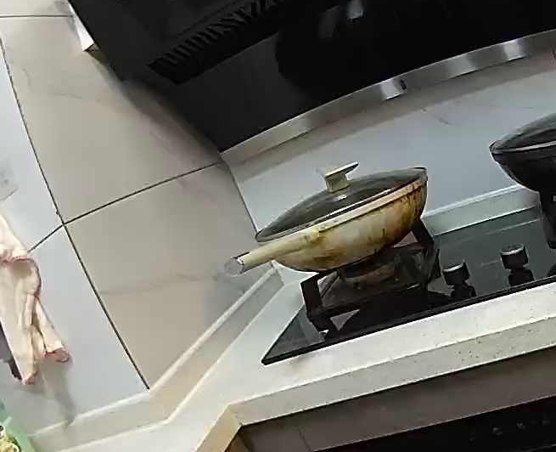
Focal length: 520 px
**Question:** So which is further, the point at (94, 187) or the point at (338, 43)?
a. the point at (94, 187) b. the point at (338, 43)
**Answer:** b.

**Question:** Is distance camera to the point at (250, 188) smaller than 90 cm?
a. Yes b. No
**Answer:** b.

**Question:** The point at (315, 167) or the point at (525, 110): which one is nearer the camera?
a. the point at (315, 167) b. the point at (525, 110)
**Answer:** b.

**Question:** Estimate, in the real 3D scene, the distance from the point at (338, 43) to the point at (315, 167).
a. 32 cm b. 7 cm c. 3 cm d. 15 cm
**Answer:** a.

